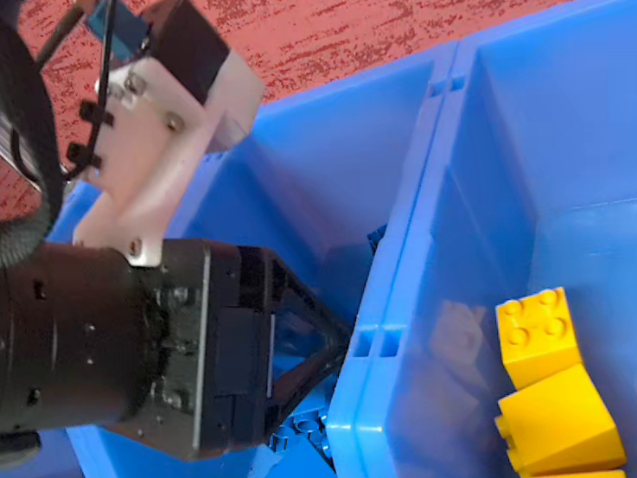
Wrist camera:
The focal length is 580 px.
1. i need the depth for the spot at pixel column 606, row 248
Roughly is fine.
It's 0.31 metres away.
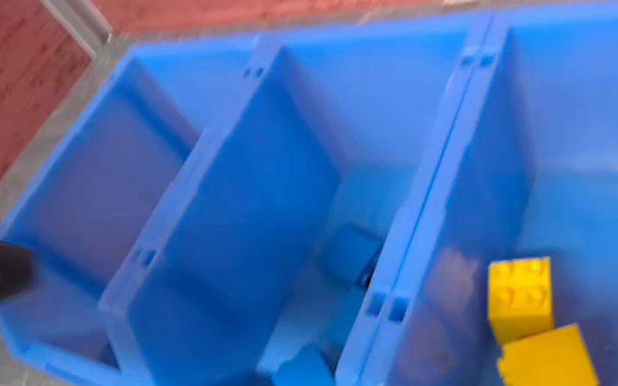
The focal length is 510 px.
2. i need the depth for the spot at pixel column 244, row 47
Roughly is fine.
It's 0.38 metres away.
